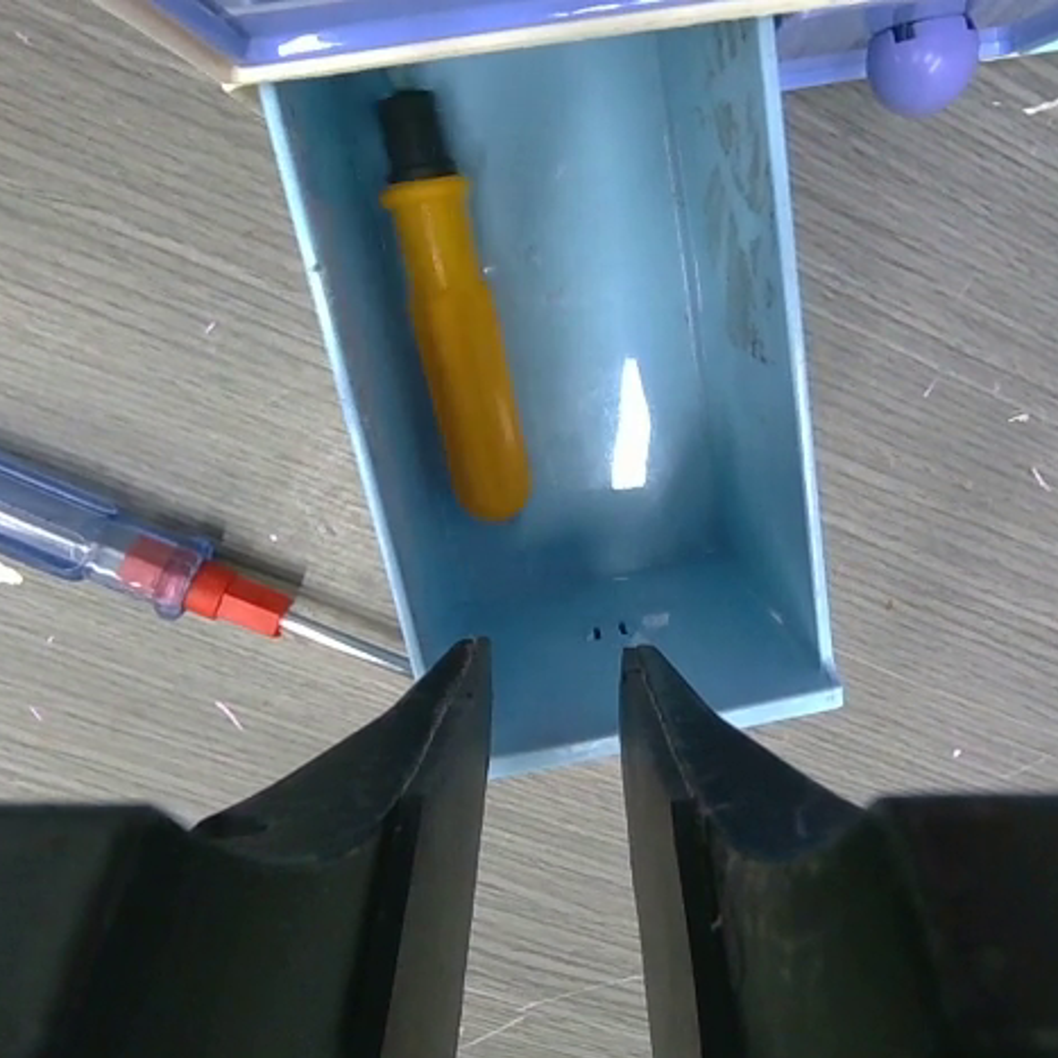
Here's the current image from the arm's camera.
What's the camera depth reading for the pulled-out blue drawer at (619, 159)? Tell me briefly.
The depth is 196 millimetres.
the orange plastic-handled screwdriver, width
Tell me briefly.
It measures about 18 millimetres.
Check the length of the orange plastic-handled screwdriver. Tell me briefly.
I make the orange plastic-handled screwdriver about 93 millimetres.
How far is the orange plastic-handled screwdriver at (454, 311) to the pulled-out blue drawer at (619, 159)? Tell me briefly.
About 51 millimetres apart.
